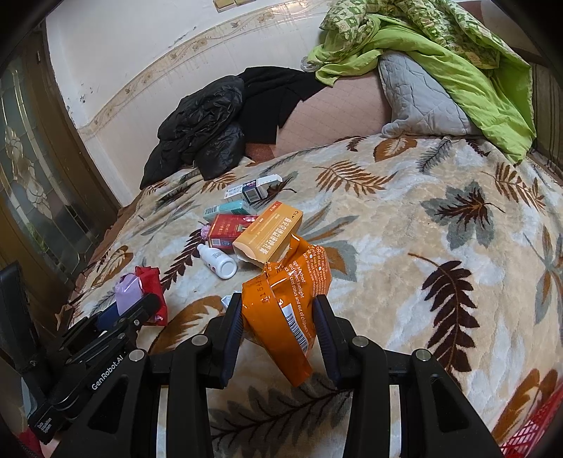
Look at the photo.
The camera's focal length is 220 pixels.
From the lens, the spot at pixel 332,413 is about 12.4 cm away.
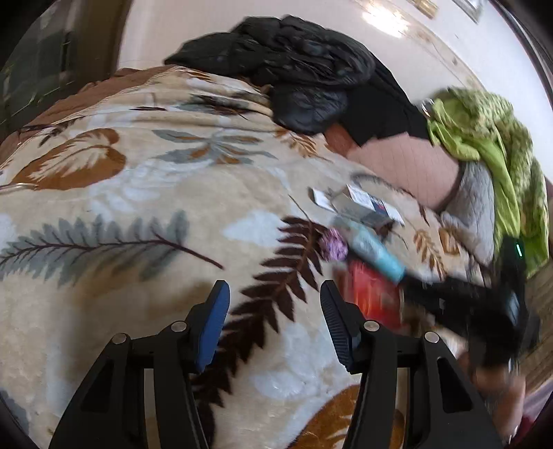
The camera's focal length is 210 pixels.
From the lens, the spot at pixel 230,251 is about 16.1 cm away.
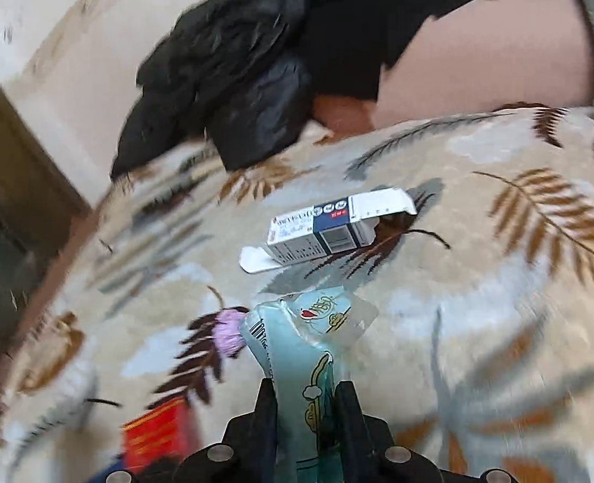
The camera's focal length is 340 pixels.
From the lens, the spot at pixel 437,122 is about 39.8 cm away.
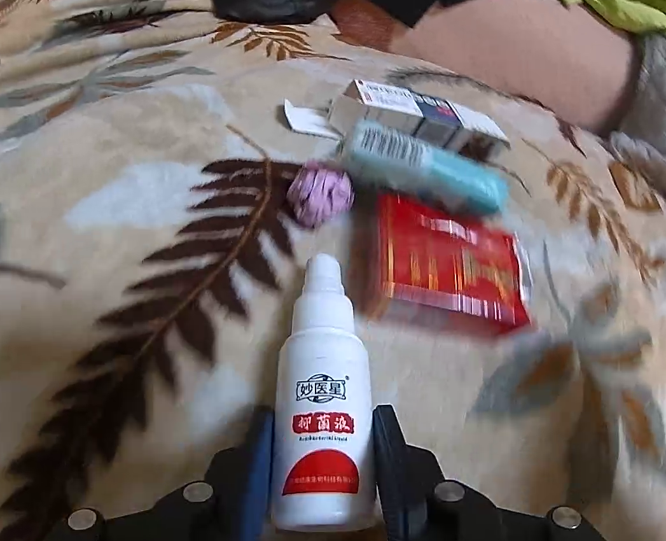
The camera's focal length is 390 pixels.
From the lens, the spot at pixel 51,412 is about 9.6 cm away.
